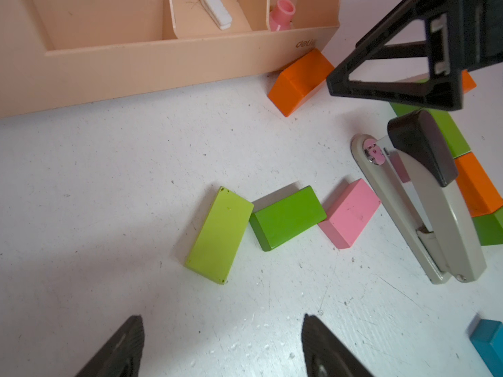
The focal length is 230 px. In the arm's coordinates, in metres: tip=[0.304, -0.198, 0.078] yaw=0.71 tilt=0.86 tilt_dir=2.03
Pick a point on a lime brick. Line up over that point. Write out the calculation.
Lime brick: pixel (458, 146)
Spot straight below the gripper: (194, 315)
Gap right in the image ≈ 0.273 m
Gap up in the image ≈ 0.149 m
Image right, in the arm's axes = (cos(yaw), sin(yaw)) = (cos(0.71), sin(0.71)) = (0.758, 0.652)
Image up, in the arm's axes = (-sin(yaw), cos(yaw)) = (-0.652, 0.758)
Move = gap right · image right + gap up · image up = 0.273 · (0.758, 0.652) + 0.149 · (-0.652, 0.758) = (0.110, 0.291) m
Target = tip + move = (0.304, -0.198) + (0.110, 0.291) = (0.414, 0.093) m
Length of the move = √(0.110² + 0.291²) = 0.311 m
Lined up before the move (within 0.02 m)? 0.311 ≥ 0.02, so no
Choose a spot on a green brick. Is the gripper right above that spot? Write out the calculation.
Green brick: pixel (289, 217)
Spot straight below the gripper: (194, 315)
Gap right in the image ≈ 0.068 m
Gap up in the image ≈ 0.064 m
Image right, in the arm's axes = (cos(yaw), sin(yaw)) = (cos(0.71), sin(0.71)) = (0.758, 0.652)
Image up, in the arm's axes = (-sin(yaw), cos(yaw)) = (-0.652, 0.758)
Move = gap right · image right + gap up · image up = 0.068 · (0.758, 0.652) + 0.064 · (-0.652, 0.758) = (0.010, 0.093) m
Target = tip + move = (0.304, -0.198) + (0.010, 0.093) = (0.314, -0.105) m
Length of the move = √(0.010² + 0.093²) = 0.094 m
Lined up (within 0.02 m)? 0.094 ≥ 0.02, so no
